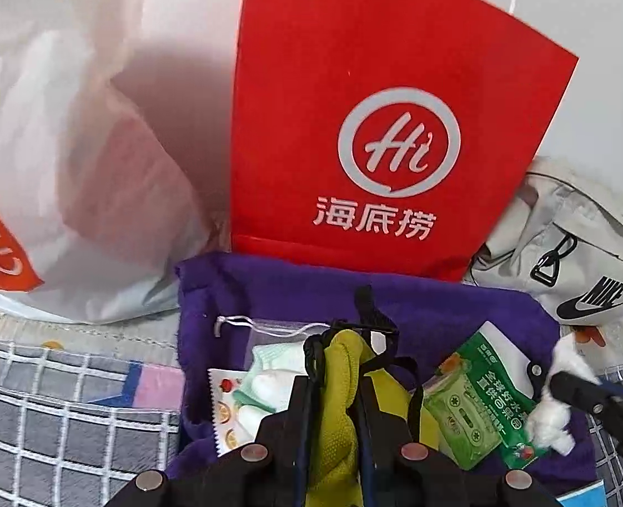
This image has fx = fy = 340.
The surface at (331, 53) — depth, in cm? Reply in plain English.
17.7cm from the camera.
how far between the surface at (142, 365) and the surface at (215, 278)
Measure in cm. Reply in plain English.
Just about 9.1cm.
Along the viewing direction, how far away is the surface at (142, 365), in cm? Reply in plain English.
23.4cm.
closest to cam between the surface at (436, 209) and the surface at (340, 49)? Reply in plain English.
The surface at (340, 49) is closer to the camera.
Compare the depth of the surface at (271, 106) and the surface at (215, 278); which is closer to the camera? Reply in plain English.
The closer one is the surface at (271, 106).
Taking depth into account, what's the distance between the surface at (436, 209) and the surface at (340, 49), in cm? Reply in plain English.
It's about 14.4cm.
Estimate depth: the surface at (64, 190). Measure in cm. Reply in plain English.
The camera is 13.7cm from the surface at (64, 190).
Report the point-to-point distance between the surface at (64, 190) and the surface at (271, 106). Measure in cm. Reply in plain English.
That's roughly 13.1cm.
